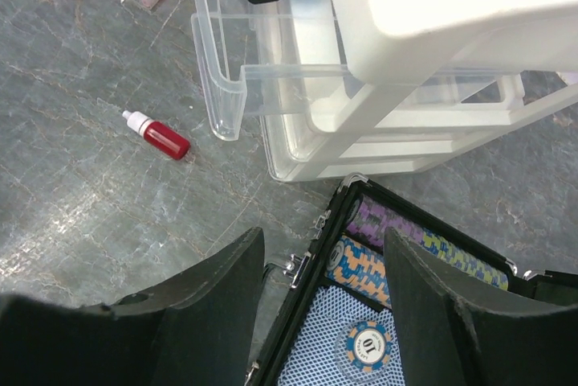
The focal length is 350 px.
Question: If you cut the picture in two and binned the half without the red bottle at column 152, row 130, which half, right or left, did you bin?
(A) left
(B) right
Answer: B

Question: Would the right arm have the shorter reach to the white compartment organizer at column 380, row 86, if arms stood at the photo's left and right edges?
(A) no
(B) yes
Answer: B

